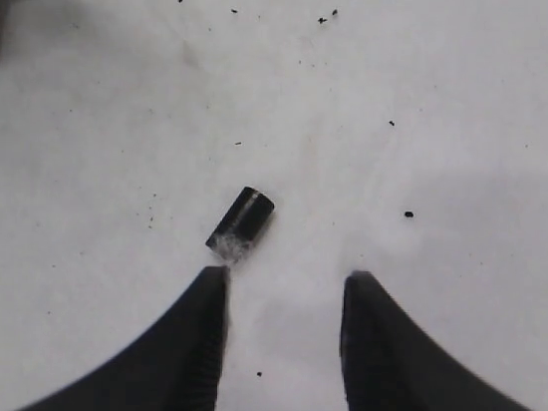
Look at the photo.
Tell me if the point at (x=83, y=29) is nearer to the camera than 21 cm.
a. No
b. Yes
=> a
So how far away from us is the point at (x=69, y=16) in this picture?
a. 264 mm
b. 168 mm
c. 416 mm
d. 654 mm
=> a
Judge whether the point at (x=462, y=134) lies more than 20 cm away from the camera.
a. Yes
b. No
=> a
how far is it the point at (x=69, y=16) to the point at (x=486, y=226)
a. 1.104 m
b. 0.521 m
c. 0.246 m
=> c
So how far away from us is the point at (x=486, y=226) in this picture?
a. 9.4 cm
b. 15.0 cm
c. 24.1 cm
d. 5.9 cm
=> c
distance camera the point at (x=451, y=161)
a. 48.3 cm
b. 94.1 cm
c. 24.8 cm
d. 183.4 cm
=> c
